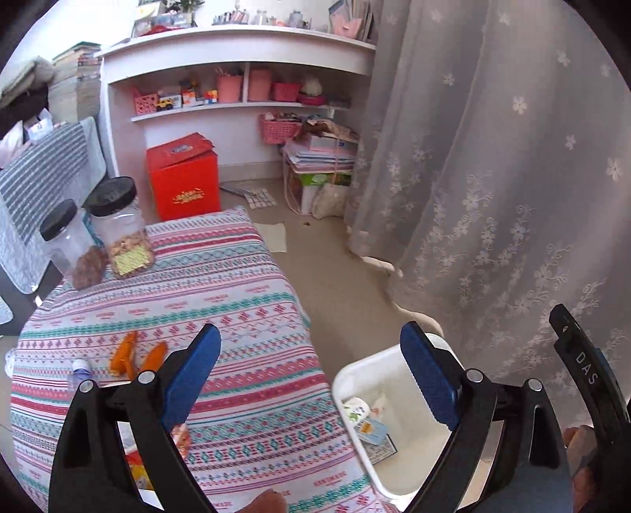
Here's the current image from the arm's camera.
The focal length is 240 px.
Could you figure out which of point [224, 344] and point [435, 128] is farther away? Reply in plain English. Point [435, 128] is more distant.
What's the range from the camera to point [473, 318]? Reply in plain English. The camera is 47.0 centimetres from point [473, 318].
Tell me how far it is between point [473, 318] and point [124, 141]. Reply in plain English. 123.1 centimetres
